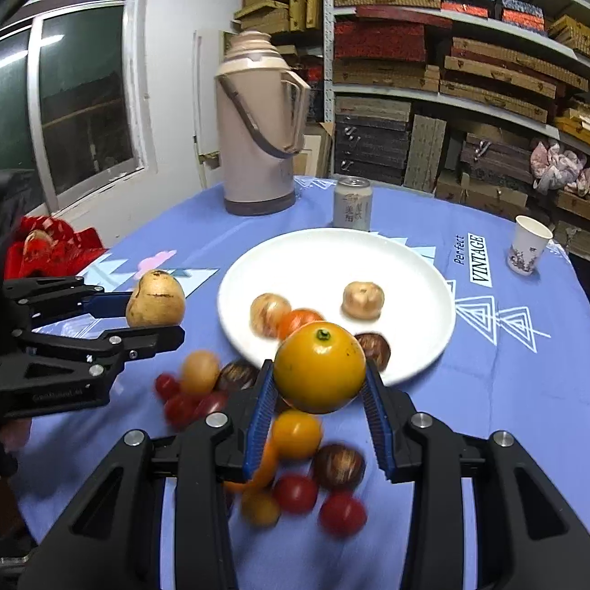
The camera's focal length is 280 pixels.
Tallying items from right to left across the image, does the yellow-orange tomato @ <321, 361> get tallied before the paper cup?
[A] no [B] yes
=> [A]
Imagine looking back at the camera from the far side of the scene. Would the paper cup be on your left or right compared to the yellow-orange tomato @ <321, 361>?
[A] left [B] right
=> [A]
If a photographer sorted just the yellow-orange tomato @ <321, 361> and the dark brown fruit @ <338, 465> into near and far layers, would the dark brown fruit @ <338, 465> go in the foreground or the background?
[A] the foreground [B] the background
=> [B]
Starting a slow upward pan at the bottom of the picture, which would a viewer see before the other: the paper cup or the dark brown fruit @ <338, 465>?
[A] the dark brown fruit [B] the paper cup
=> [A]
